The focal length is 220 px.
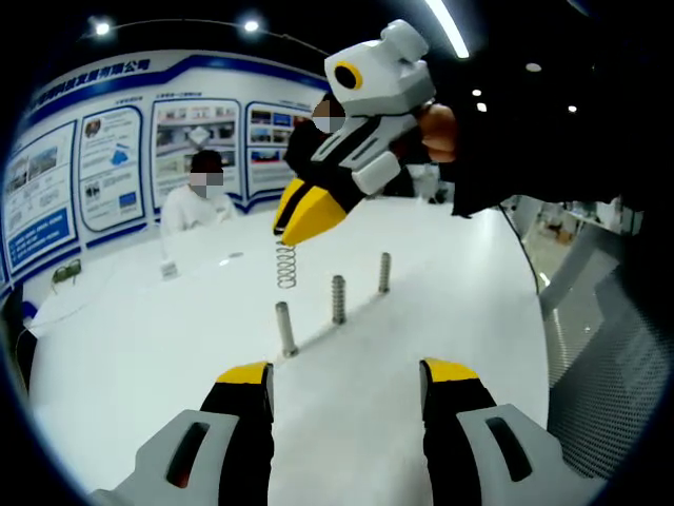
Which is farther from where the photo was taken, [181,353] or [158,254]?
[158,254]

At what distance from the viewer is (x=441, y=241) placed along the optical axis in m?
0.569

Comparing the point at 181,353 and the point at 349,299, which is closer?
the point at 181,353

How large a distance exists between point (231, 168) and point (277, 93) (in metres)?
1.076

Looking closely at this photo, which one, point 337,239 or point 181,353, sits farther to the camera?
point 337,239

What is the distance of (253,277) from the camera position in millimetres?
371

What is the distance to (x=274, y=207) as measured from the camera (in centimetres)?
246.6

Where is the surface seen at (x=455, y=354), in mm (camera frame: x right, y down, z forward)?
(116, 98, 193)

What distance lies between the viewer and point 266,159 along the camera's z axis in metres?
2.233

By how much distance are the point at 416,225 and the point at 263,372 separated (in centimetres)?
76.4

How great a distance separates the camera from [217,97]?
1.528 meters

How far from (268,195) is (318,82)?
5.808ft

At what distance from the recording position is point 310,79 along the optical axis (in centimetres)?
223.8

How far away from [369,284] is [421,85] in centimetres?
28.4

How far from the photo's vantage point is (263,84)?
1.836 meters

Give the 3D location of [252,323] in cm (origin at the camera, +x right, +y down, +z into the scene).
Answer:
(-11.1, 8.0, 25.3)

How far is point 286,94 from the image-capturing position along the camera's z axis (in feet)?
6.881
